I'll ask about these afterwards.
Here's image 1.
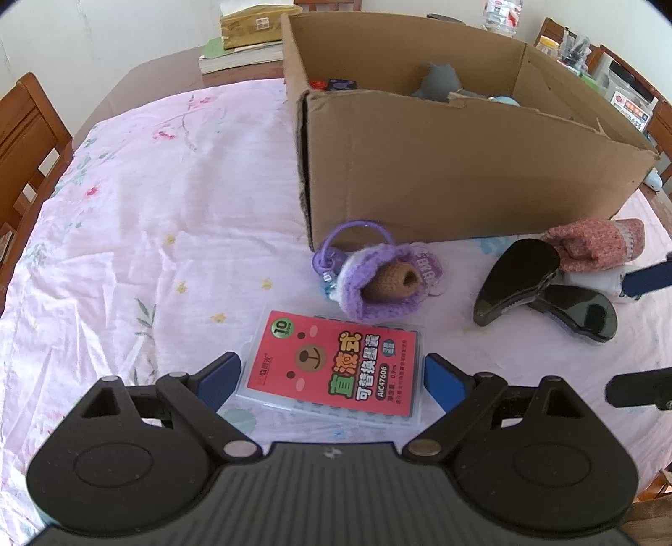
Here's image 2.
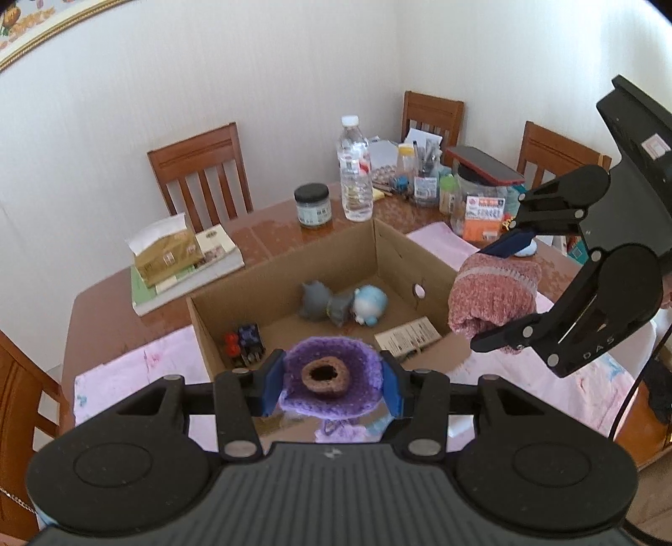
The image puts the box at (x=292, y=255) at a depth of 0.409 meters.
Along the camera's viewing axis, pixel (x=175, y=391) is 0.082 meters out.
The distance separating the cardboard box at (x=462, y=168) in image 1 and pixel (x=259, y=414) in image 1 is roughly 0.158 meters.
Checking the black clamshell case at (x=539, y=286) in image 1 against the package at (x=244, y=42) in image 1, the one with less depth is the black clamshell case.
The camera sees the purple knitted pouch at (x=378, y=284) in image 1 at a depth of 0.146 meters.
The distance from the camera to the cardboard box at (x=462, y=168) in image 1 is 0.140 meters.
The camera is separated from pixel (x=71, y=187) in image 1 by 0.229 meters.
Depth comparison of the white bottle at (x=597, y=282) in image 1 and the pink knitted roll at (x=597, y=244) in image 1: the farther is the white bottle.
